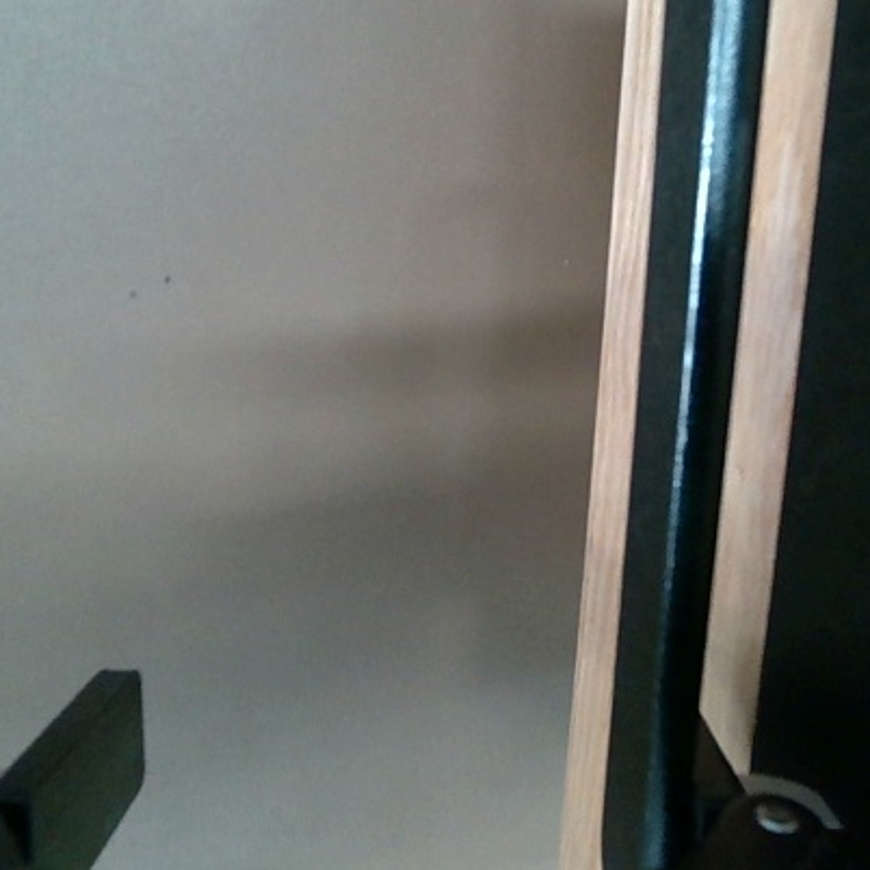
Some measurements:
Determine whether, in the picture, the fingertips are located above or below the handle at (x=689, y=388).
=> below
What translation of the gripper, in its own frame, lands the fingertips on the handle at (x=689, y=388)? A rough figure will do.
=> 0.04 m to the right, then 0.06 m up, then 0.05 m back
